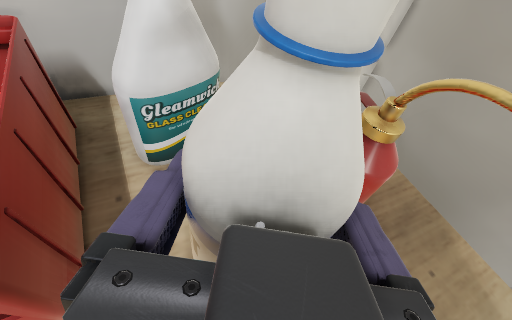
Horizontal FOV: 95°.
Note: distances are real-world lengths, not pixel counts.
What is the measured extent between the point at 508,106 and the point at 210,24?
12.88 inches

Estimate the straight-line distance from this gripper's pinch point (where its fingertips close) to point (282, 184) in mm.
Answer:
84

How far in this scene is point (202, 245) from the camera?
0.390 feet

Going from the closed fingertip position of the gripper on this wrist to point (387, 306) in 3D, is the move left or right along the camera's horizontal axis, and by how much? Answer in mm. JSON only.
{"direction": "right", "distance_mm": 34}

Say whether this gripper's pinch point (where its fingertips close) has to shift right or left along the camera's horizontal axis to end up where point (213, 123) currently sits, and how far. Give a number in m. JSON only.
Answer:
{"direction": "left", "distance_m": 0.018}

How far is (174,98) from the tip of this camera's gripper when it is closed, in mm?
121

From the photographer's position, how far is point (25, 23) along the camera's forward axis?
0.827 feet

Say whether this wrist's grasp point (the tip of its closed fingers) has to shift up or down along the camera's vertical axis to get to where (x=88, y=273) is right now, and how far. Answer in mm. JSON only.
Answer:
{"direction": "down", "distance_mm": 21}

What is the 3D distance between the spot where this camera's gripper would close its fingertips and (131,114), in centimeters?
14.1

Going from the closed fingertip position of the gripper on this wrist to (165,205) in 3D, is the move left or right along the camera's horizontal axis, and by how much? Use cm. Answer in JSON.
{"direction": "left", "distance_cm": 4.2}

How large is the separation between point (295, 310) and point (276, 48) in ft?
0.192

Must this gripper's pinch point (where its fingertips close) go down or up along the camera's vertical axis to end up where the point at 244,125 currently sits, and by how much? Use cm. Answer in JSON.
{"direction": "up", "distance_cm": 2.3}

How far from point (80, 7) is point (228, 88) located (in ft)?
0.967

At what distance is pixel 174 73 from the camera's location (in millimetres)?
205

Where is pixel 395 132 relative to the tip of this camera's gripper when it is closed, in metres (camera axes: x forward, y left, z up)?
(0.052, -0.120, 0.037)

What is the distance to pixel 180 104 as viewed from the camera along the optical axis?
228 millimetres

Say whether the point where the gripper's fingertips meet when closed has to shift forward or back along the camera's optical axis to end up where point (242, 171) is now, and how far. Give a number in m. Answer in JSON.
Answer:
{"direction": "back", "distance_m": 0.082}

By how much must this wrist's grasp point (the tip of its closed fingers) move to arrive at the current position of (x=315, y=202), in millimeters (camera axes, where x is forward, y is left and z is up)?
(-79, -17, -1)

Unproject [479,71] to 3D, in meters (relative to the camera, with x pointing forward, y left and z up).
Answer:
(0.390, -0.367, 0.145)

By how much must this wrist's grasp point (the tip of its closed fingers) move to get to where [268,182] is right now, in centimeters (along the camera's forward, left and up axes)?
(-8.3, -0.1, 0.6)
